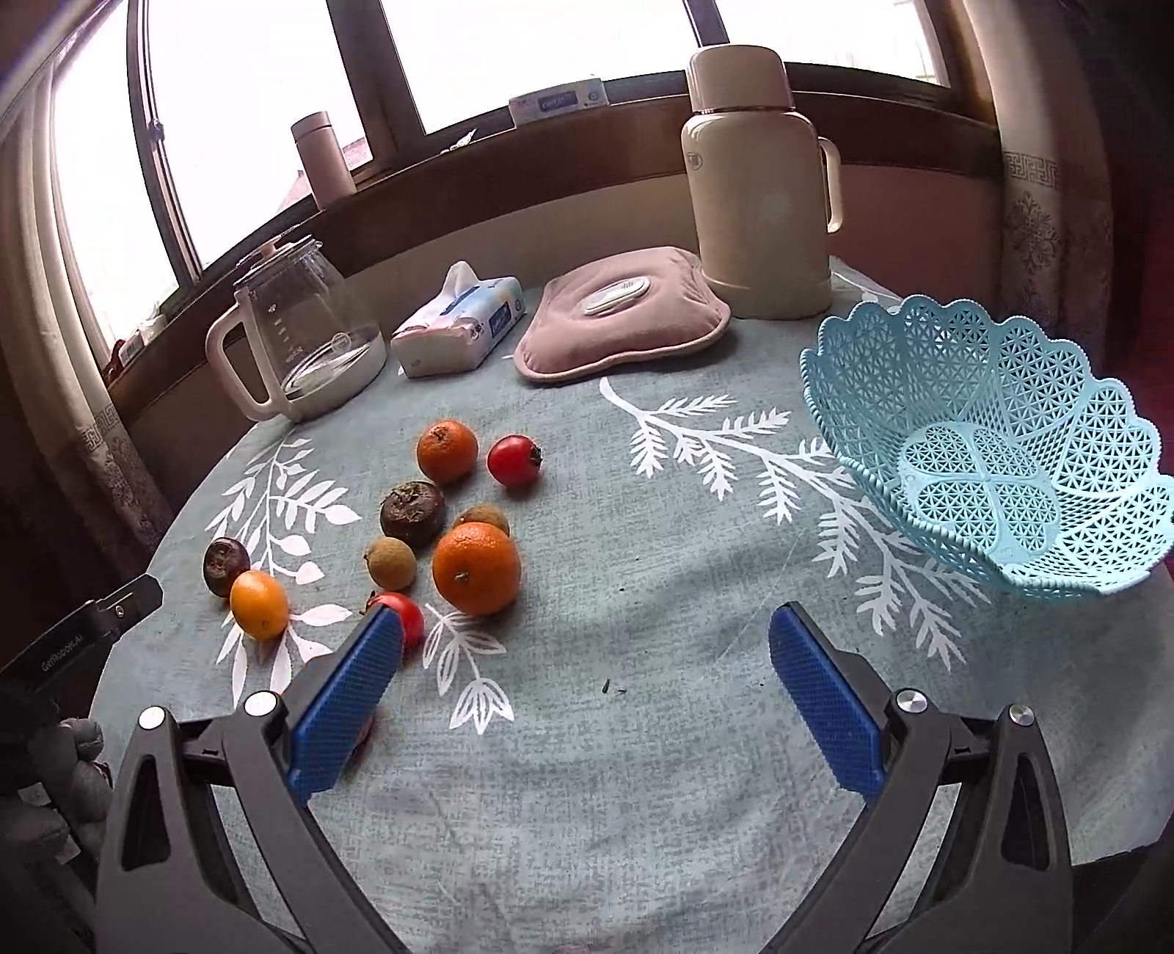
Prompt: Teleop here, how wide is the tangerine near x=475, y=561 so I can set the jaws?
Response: roughly 3.7 cm

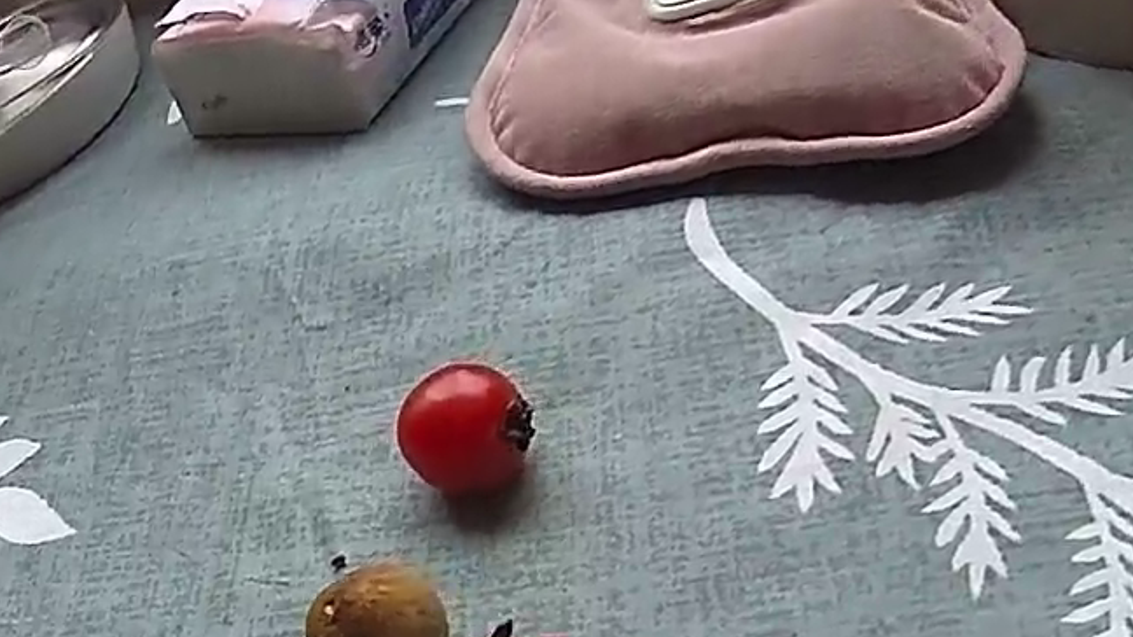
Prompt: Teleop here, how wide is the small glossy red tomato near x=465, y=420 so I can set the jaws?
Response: roughly 3.0 cm

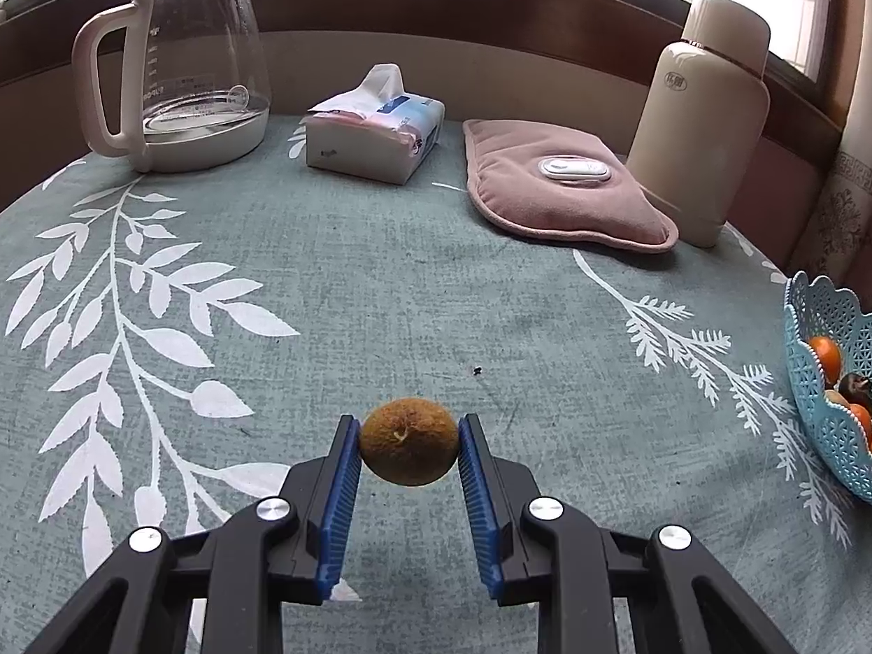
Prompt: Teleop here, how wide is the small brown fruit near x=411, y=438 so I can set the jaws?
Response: roughly 2.6 cm

